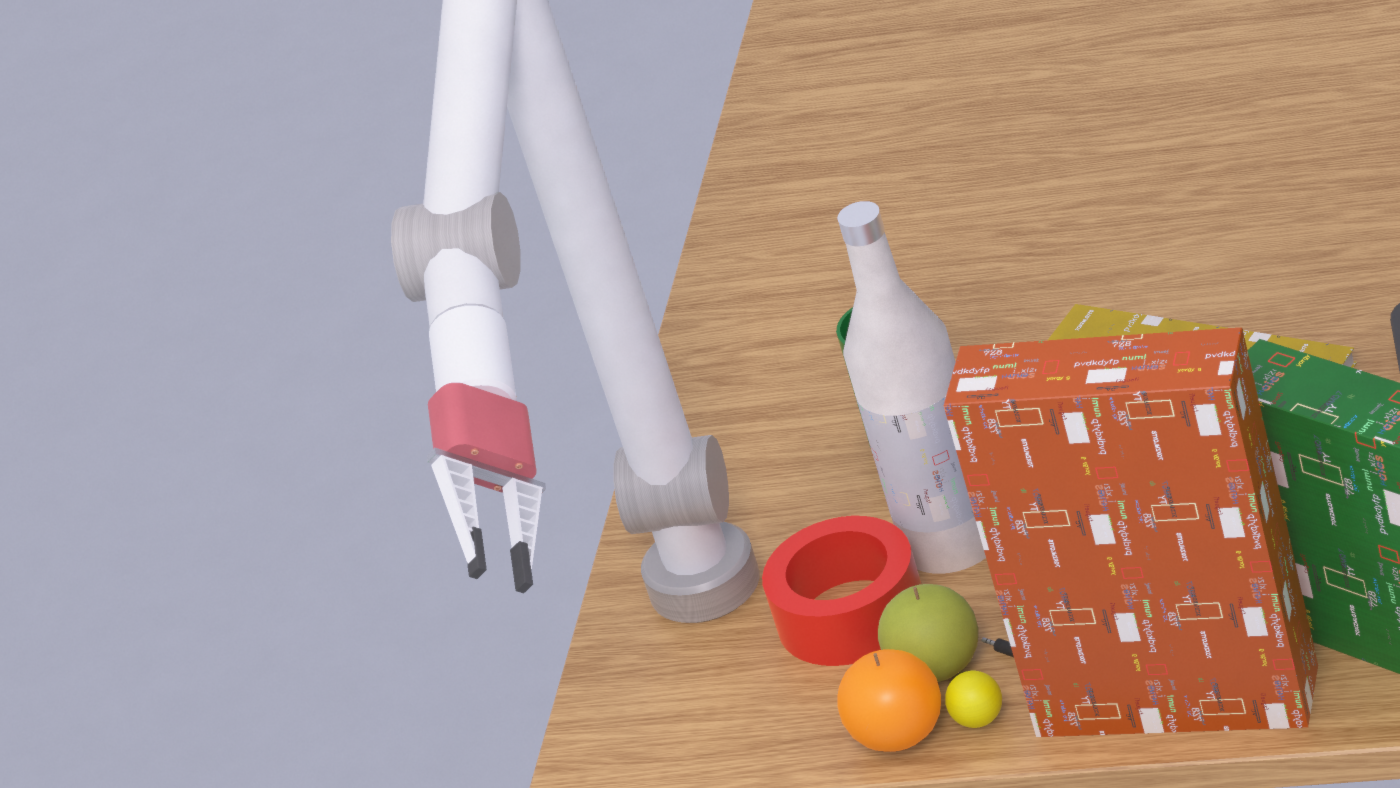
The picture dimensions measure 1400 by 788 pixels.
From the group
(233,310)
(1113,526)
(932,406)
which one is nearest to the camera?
(1113,526)

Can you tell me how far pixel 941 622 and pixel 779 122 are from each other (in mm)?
786

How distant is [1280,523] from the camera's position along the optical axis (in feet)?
9.330

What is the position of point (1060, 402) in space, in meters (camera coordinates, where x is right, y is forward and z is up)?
(0.234, 2.758, -0.006)

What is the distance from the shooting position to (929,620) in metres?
2.987

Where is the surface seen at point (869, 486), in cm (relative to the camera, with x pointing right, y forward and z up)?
(12.9, 322.5, -7.0)

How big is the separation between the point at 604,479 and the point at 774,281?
1.425 meters

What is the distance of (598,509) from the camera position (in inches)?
190.23

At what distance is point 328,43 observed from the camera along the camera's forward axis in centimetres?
582.2

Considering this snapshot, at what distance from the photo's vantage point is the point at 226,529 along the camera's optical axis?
4.985 meters

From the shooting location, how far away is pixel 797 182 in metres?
3.579

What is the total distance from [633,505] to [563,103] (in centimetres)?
34.5

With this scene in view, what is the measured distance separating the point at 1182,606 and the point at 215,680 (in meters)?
2.110

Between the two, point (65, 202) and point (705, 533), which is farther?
point (65, 202)

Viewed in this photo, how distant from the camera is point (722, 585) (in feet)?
10.262

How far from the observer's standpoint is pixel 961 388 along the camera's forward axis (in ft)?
9.151

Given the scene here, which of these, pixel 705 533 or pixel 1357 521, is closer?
pixel 1357 521
